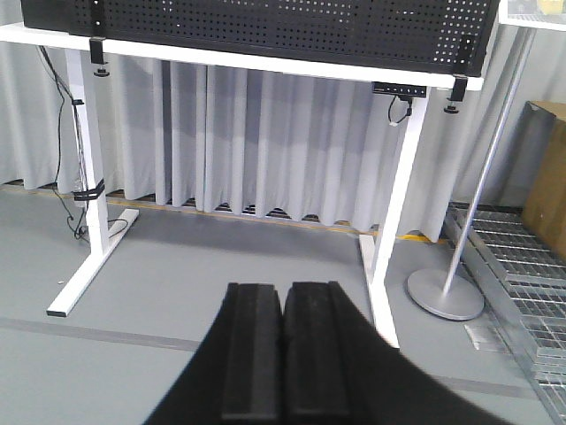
- distance from the point at (401, 279) to the point at (240, 268) (feet): 2
- closest between the point at (100, 397) and the point at (401, 279): point at (100, 397)
- the point at (215, 208) camera range (feet): 7
